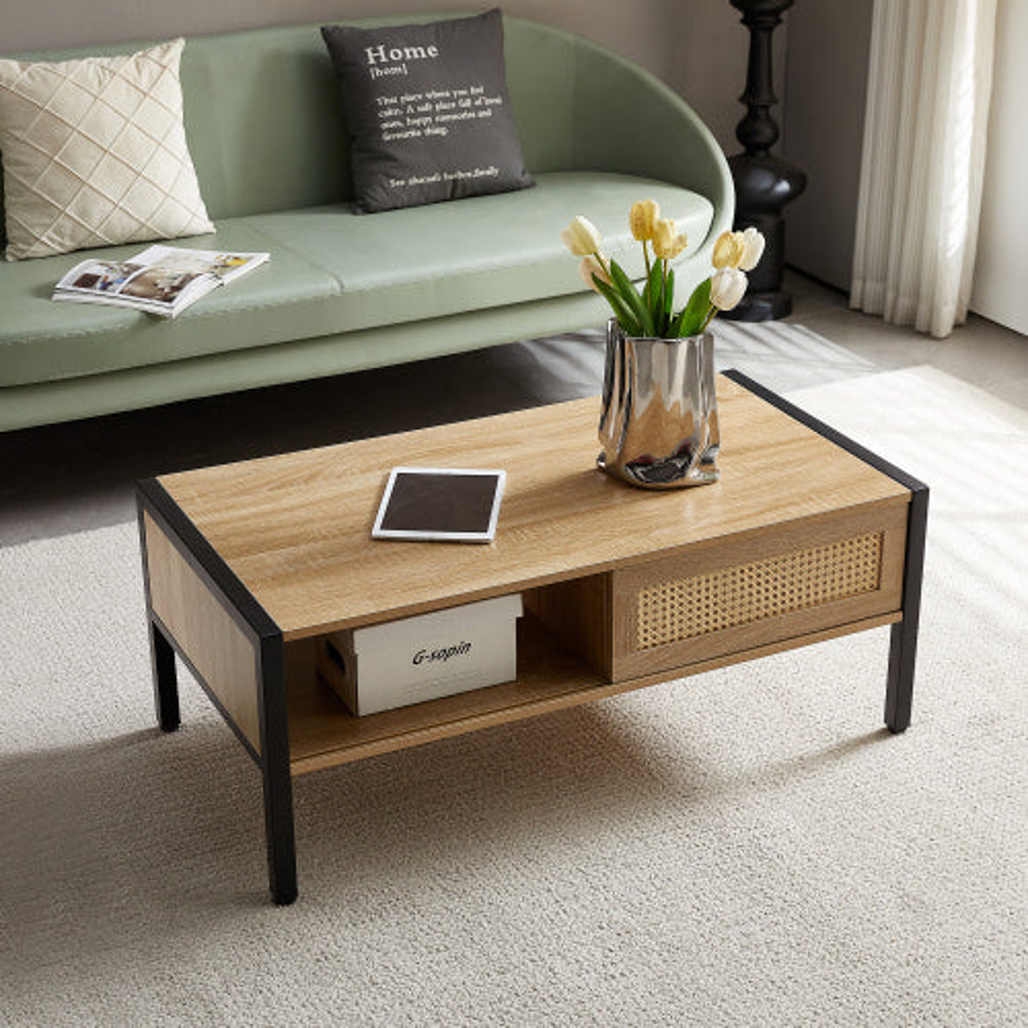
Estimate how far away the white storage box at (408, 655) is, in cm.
238.9
